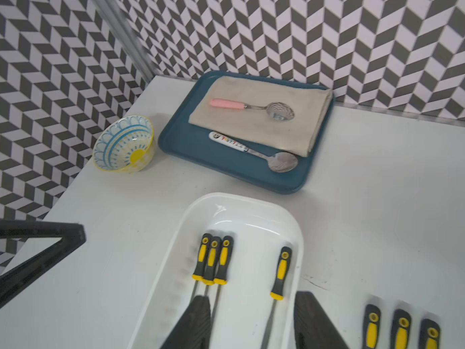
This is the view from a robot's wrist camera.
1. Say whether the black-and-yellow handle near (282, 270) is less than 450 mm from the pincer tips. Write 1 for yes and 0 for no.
1
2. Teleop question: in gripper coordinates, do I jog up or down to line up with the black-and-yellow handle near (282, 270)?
down
